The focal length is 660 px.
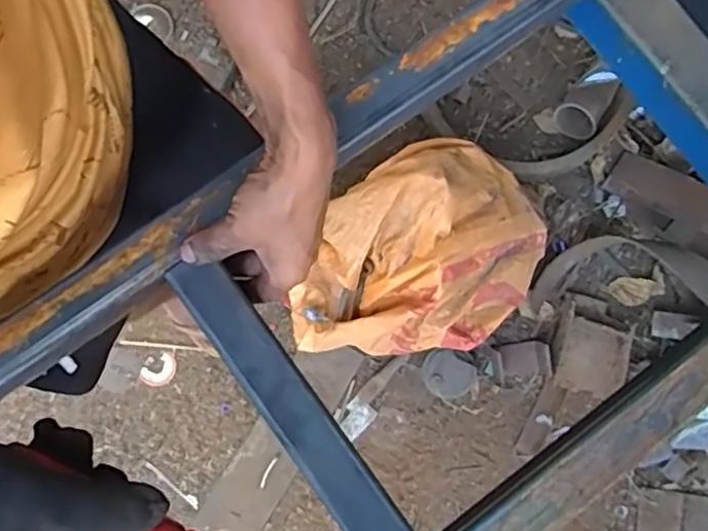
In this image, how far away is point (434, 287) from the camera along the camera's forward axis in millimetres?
1100

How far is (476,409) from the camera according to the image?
1.301m

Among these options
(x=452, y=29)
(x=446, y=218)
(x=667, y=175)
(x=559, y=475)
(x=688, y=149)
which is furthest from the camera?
(x=667, y=175)

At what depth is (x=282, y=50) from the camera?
0.387m

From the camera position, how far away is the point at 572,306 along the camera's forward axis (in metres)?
1.317

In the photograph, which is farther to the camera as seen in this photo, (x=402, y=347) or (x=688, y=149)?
(x=402, y=347)

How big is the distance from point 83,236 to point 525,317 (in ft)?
3.277

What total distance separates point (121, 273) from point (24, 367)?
9.4 centimetres

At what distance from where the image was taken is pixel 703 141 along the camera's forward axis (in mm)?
640

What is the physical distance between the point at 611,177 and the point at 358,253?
24.03 inches

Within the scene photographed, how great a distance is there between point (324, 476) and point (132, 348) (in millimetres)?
955

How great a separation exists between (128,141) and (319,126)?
202mm

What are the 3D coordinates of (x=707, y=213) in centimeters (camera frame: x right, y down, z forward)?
(70.7, -10.4, 131.2)

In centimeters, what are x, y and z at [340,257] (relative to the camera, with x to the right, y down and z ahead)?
(-2.4, -1.3, 114.0)

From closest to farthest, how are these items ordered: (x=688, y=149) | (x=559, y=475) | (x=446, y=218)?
(x=559, y=475) → (x=688, y=149) → (x=446, y=218)

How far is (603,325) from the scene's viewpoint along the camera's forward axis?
51.83 inches

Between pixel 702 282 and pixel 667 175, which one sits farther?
pixel 667 175

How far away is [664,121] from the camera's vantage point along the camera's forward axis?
668 mm

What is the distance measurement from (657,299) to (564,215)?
249 millimetres

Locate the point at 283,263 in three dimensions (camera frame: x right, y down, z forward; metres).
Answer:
(-0.048, -0.001, 0.450)

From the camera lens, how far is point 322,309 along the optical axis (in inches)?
51.66

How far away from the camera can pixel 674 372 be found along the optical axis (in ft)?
1.562

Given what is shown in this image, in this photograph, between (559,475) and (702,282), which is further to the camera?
(702,282)
